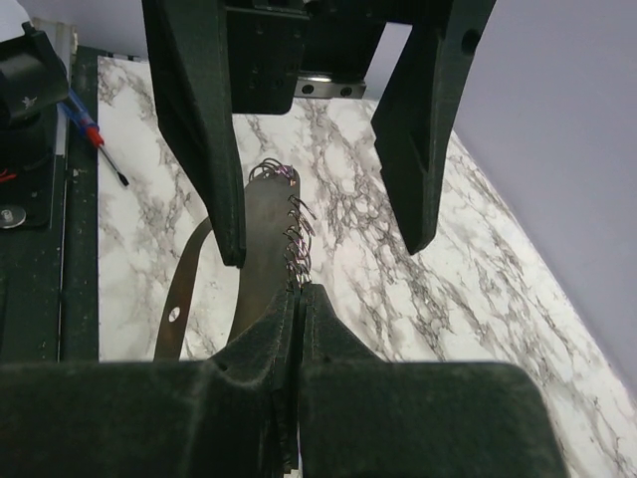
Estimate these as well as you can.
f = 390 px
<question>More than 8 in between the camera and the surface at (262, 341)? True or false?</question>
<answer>False</answer>
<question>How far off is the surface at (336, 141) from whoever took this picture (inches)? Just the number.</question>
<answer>26.9</answer>
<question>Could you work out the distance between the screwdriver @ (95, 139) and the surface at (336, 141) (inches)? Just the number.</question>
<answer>14.6</answer>
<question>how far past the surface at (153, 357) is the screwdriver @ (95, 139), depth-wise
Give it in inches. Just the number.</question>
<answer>4.4</answer>
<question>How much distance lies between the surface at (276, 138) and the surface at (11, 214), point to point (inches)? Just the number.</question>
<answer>14.4</answer>
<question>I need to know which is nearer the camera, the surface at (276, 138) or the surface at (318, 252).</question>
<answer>surface at (318, 252)</answer>
